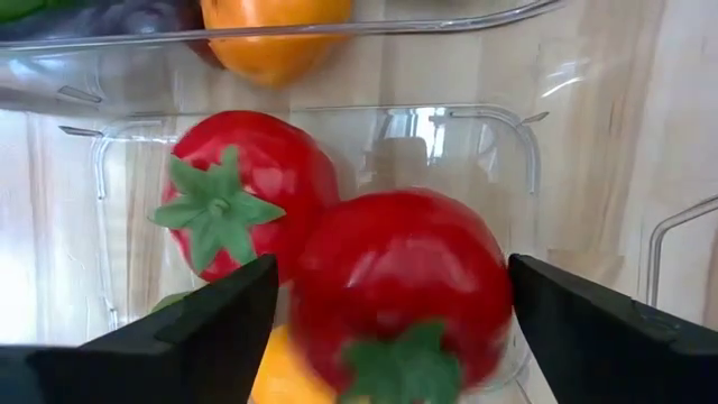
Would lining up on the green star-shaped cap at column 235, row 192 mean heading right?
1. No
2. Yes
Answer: 1.
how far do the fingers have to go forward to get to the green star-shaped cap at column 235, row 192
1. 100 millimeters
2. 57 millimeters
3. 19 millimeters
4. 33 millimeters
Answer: 3.
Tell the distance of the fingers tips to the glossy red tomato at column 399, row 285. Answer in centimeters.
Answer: 1.4 centimeters
